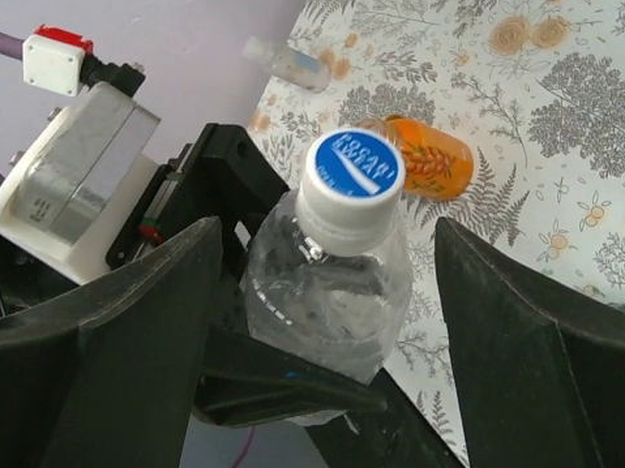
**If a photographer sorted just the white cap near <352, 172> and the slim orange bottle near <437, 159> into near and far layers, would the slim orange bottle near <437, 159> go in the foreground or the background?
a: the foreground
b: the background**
b

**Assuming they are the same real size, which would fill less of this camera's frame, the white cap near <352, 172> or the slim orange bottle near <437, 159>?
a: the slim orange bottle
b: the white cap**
a

